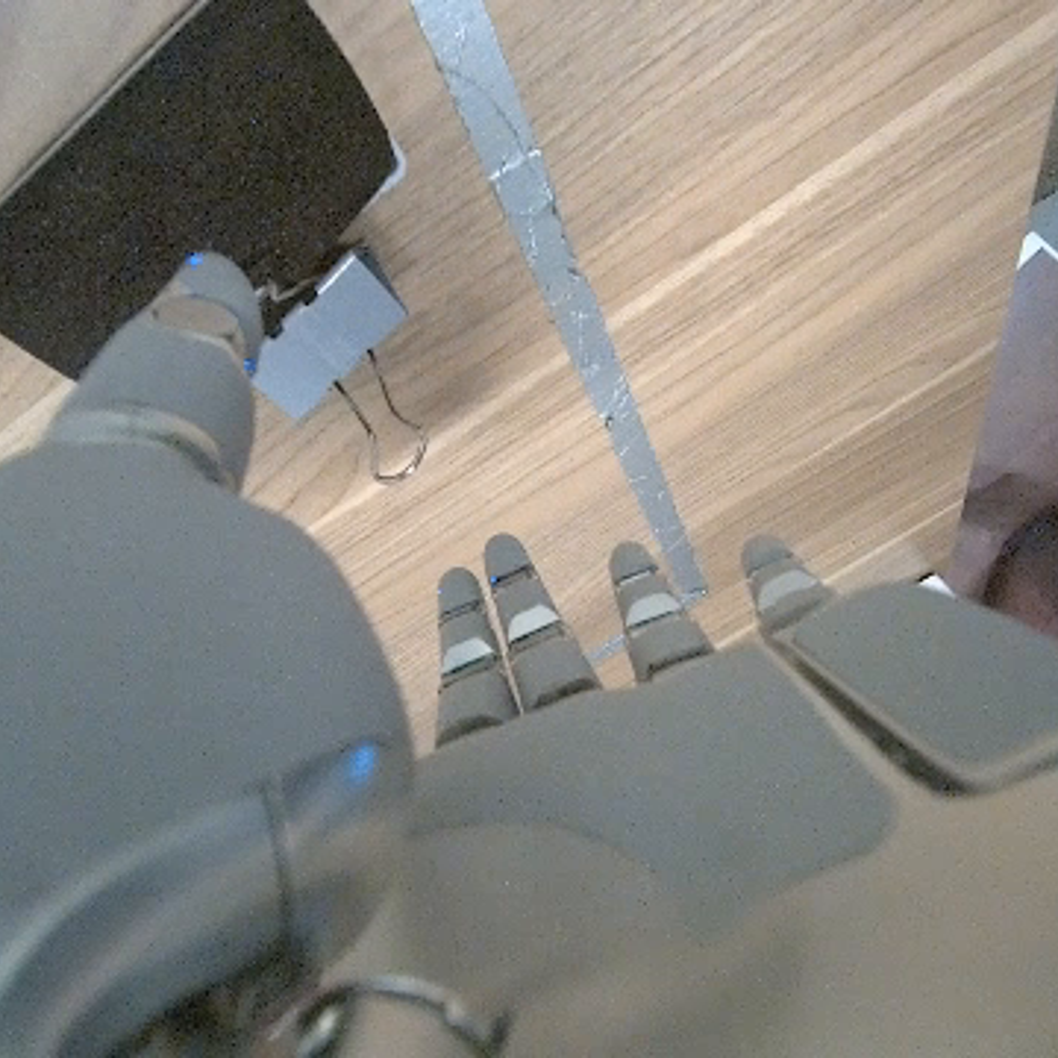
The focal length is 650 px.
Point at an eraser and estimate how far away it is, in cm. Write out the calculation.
Location: (166, 177)
Edge pixels: (38, 357), (345, 57)
Size in pixels = √((345 − 38)² + (357 − 57)²) = 429 px
True size ≈ 11.0 cm
Depth = focal length × true size ÷ size in pixels = 650 × 11.0 ÷ 429 = 16.7 cm
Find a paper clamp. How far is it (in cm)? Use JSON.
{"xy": [327, 318], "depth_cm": 20.0}
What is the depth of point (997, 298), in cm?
35.9
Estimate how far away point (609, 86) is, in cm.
21.2
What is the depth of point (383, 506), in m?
0.304
